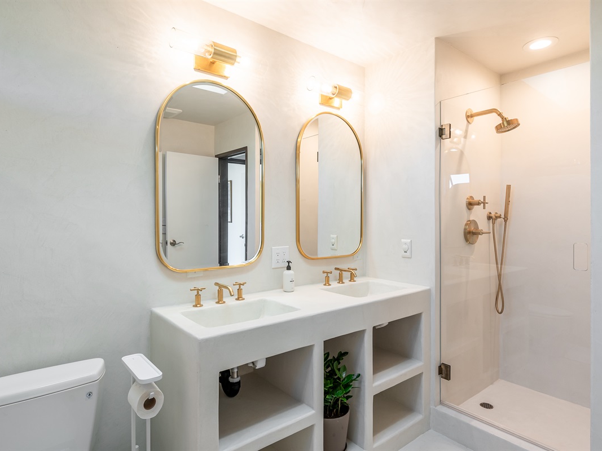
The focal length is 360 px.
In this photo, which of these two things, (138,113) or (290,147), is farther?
(290,147)

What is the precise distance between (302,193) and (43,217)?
1314mm

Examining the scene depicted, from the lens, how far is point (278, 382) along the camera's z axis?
185cm

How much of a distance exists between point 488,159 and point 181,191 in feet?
5.63

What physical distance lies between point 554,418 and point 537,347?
346 millimetres

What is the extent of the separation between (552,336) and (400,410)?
0.93 metres

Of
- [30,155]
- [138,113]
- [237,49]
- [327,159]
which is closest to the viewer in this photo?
[30,155]

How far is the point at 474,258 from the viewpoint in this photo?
2182 millimetres

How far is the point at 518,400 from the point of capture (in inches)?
79.7

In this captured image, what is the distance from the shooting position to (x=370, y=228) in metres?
2.54

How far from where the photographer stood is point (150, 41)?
1.65 meters

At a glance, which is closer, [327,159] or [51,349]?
[51,349]

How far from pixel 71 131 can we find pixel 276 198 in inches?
41.0

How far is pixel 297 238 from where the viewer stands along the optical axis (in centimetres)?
220

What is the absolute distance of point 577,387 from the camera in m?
1.80

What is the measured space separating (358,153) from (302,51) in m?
0.76

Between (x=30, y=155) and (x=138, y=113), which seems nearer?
(x=30, y=155)

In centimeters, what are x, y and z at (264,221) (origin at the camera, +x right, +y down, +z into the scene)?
(-21, -2, 204)

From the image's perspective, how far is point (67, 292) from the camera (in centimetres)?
145

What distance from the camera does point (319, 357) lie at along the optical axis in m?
1.61

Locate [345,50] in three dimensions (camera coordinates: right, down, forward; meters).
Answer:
(0.28, -1.12, 2.31)

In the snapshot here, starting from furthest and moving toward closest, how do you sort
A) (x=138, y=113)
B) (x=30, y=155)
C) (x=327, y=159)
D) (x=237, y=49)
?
1. (x=327, y=159)
2. (x=237, y=49)
3. (x=138, y=113)
4. (x=30, y=155)

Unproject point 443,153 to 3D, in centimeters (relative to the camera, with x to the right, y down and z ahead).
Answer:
(86, -44, 219)
